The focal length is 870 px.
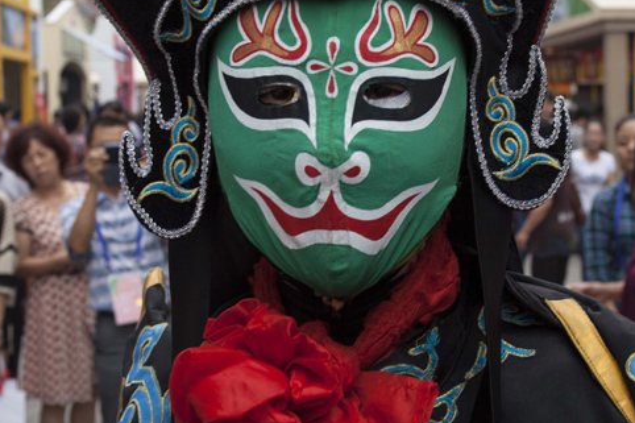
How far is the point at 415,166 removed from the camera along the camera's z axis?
4.36ft

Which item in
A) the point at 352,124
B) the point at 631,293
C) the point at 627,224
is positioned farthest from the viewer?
the point at 627,224

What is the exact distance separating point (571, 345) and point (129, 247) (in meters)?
2.87

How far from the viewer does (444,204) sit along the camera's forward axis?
141 centimetres

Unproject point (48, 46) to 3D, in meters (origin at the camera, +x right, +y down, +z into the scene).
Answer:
(-7.35, -4.51, 24.10)

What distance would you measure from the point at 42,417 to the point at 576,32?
12.8 meters

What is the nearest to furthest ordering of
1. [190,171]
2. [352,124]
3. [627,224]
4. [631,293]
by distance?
[352,124] → [190,171] → [631,293] → [627,224]

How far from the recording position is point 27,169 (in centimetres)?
443

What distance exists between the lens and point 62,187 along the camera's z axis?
447 cm

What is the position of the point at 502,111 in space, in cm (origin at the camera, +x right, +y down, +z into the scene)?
(31, -17, 146)

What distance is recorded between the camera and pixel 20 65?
21.3 metres

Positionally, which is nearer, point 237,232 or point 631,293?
point 237,232

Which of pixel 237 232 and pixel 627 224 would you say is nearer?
pixel 237 232

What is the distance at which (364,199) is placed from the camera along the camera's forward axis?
1306 mm

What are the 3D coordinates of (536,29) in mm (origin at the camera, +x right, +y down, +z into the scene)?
(382, -317, 1503)

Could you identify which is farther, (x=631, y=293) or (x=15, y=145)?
(x=15, y=145)

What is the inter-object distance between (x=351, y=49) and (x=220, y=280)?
566 millimetres

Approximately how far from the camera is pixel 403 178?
4.34ft

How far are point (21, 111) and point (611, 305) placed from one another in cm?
1986

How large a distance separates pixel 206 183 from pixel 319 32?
0.36 m

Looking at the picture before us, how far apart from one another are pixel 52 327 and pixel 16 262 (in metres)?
0.36

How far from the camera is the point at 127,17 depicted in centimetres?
157

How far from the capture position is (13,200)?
4.85 meters
